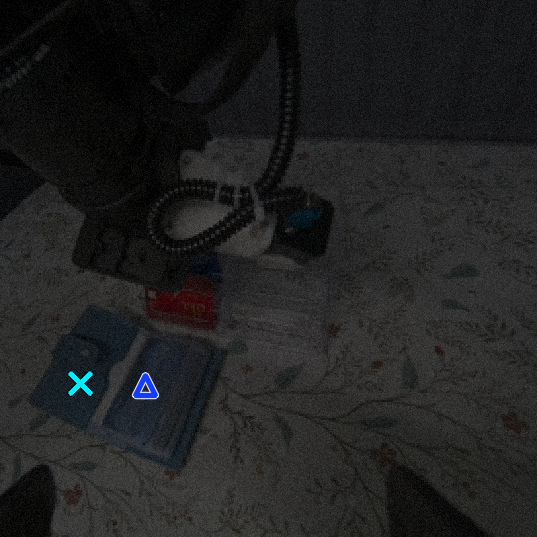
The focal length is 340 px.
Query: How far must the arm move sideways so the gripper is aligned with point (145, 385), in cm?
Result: 6.4 left
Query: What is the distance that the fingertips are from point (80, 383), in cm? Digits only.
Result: 25.8
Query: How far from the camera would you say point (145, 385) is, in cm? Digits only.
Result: 29.3
